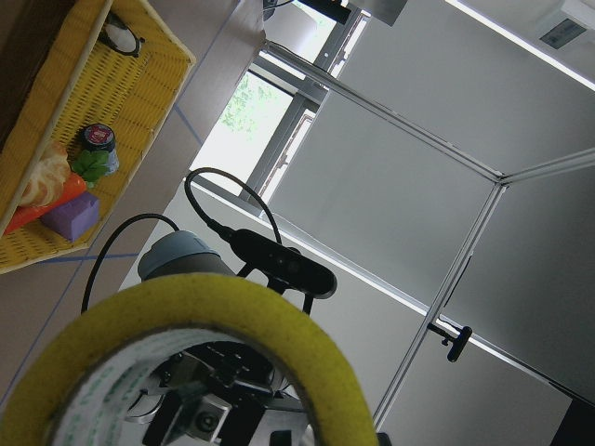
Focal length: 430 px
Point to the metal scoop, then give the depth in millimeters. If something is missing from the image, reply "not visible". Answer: not visible
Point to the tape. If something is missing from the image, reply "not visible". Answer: x=232, y=306
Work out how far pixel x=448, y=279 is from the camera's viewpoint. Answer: 1408 millimeters
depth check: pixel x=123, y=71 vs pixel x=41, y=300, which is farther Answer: Pixel x=41, y=300
